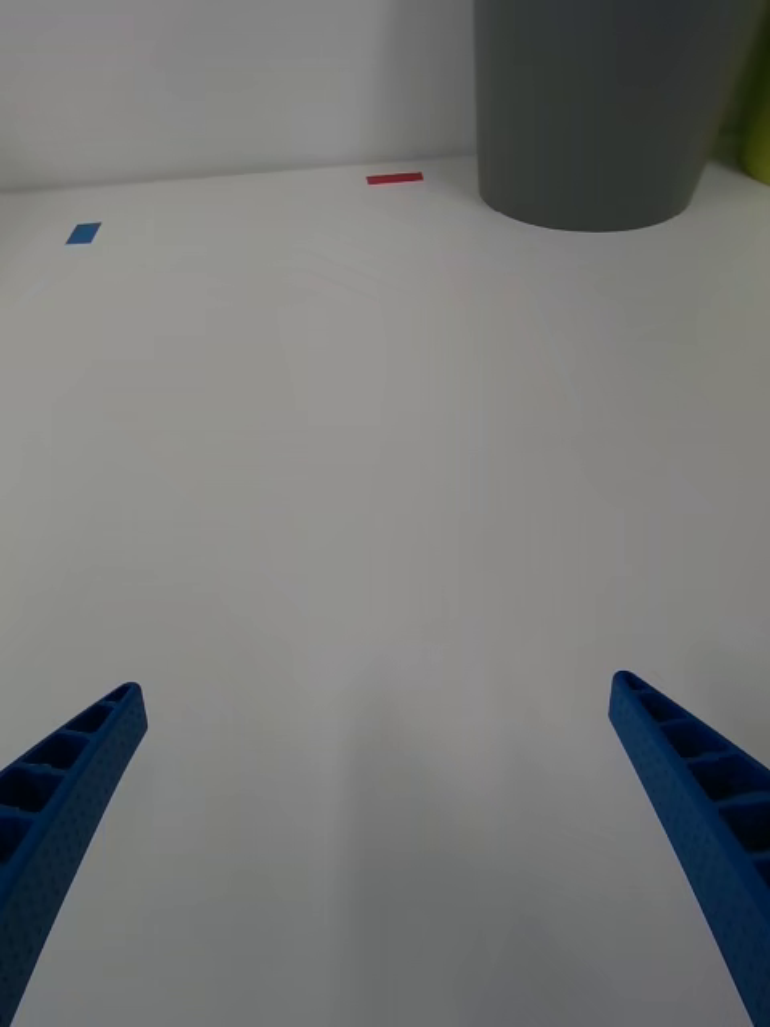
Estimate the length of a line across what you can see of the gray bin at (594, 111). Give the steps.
Physical size ≈ 16.2 cm
Opposite edges: (477, 116), (727, 116)
Apparent size = 727 - 477 = 250 px
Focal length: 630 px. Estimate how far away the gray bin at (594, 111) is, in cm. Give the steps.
Distance = focal length · physical size / apparent size = 630 · 16.2 / 250 = 40.8 cm
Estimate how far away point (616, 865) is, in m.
0.160
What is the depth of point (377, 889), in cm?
16.0
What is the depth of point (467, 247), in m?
0.421
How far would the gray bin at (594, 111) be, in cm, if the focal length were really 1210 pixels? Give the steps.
Distance = focal length · physical size / apparent size = 1210 · 16.2 / 250 = 78.4 cm
